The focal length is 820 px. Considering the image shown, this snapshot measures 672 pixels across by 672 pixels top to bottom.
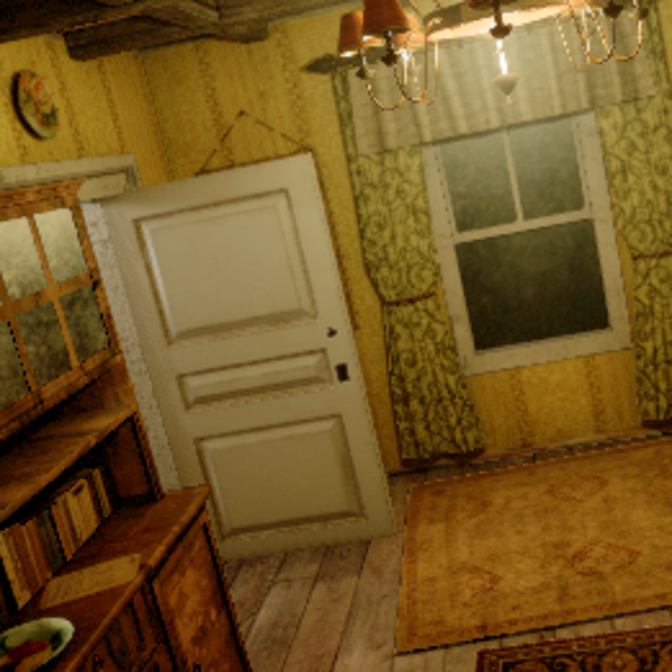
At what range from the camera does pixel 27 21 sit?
10.8 ft

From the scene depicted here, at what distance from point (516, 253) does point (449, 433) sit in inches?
47.0

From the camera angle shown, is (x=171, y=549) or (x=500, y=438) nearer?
(x=171, y=549)

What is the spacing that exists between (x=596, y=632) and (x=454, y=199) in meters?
2.62

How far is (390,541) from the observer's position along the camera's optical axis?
4552 millimetres

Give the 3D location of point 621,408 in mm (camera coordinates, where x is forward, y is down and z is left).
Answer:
(4980, 443, -1797)

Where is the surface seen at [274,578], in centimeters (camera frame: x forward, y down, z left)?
(451, 127, 30)

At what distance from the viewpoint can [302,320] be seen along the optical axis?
4.32 metres

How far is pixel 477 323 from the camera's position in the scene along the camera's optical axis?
16.8 feet

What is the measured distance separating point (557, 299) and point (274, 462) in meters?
1.96

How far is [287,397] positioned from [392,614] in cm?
123

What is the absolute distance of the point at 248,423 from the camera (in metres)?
4.52

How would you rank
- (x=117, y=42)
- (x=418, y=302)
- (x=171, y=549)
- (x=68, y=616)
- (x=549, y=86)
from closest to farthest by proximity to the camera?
(x=68, y=616), (x=171, y=549), (x=117, y=42), (x=549, y=86), (x=418, y=302)

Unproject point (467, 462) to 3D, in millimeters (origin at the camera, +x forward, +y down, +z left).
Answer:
(5265, 800, -868)

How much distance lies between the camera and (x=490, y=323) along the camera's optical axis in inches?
200

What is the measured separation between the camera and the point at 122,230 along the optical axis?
4363 mm

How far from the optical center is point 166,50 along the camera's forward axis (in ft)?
16.2

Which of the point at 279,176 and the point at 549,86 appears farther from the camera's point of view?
the point at 549,86

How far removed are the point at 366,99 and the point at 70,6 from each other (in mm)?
1831

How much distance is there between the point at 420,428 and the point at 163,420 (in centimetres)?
155

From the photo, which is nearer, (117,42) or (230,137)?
(117,42)

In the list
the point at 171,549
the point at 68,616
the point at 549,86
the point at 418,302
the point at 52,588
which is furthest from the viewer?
the point at 418,302

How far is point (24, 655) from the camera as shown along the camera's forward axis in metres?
2.42
